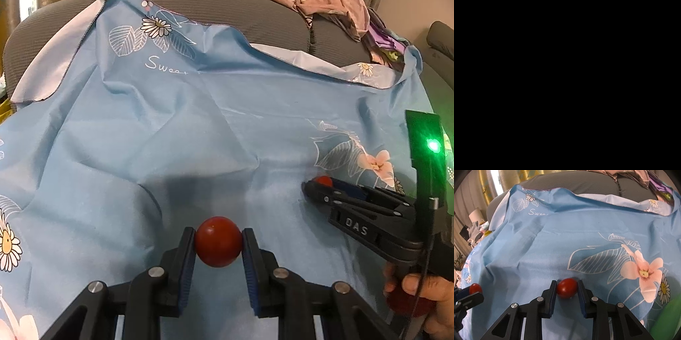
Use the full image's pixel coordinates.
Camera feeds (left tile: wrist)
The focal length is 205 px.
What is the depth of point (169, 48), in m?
0.316
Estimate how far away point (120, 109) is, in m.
0.241
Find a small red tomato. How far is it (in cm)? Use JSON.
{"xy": [217, 246], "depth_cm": 11.0}
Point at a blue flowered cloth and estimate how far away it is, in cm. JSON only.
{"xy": [188, 131], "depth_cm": 18.8}
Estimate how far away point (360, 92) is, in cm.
43.0
